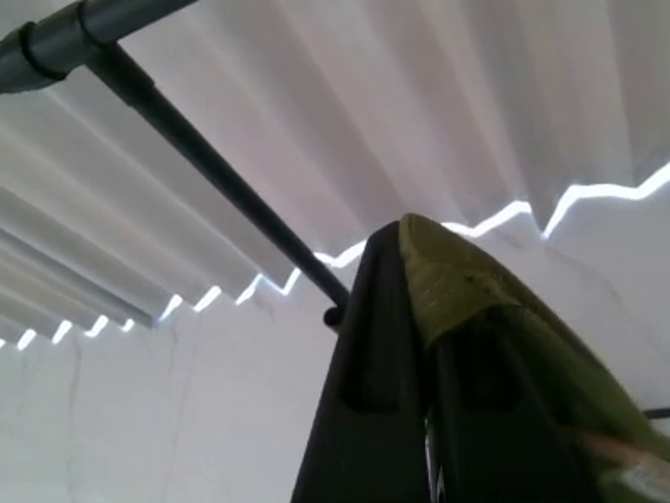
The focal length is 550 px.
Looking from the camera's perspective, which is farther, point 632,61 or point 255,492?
point 255,492

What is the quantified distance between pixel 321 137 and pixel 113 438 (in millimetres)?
1184

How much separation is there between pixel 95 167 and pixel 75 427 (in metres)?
0.979

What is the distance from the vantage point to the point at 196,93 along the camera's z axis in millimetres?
1145

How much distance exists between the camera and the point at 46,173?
1371mm

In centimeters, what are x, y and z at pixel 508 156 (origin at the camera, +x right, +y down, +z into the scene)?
(40.1, -22.1, 125.6)

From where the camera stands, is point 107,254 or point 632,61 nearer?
point 632,61

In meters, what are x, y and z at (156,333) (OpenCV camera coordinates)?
(-0.615, 0.282, 1.911)

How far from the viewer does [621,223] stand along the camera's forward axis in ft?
4.351

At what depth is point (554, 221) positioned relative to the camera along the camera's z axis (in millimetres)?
1411

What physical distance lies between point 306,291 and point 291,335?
0.472 ft

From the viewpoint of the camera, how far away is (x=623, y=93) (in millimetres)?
1105

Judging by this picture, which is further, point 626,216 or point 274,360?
point 274,360

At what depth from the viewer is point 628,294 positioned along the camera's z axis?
4.037 ft

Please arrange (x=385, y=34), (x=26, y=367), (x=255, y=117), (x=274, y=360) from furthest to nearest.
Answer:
(x=26, y=367)
(x=274, y=360)
(x=255, y=117)
(x=385, y=34)

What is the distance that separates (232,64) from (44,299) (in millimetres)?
1261

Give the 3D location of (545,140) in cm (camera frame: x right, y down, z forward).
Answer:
(48.3, -25.4, 124.2)

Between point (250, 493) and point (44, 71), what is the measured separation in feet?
4.271

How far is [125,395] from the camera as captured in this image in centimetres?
182.0

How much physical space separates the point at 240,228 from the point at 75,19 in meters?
1.202

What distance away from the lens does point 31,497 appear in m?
1.779

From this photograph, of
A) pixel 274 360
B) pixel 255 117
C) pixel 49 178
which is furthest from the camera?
pixel 274 360

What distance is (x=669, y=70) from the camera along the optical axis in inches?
41.77
